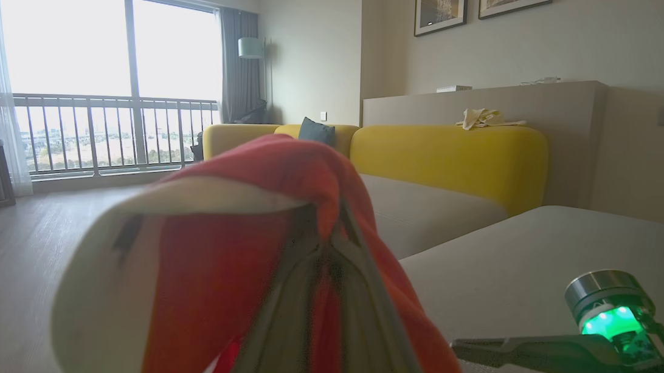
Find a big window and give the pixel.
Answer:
(104, 78)

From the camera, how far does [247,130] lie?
2.694m

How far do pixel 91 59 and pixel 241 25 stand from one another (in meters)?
1.503

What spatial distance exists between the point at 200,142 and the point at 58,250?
1734 mm

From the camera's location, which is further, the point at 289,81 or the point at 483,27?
the point at 289,81

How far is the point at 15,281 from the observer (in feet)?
3.950

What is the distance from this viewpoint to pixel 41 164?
2.581 m

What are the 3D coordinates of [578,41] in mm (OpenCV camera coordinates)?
(1248, -731, 1415)

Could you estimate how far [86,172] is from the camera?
278.7 cm

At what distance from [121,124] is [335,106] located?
214.7 centimetres

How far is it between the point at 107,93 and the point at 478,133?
3.248 metres

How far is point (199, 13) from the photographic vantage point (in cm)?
312.0

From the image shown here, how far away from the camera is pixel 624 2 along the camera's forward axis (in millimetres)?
1244

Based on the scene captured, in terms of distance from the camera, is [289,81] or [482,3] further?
[289,81]

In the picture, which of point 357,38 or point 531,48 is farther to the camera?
point 357,38

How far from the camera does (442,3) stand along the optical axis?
1933 millimetres

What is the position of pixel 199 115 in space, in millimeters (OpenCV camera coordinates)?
(-1485, -802, 3307)

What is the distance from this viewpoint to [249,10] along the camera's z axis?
10.704 feet
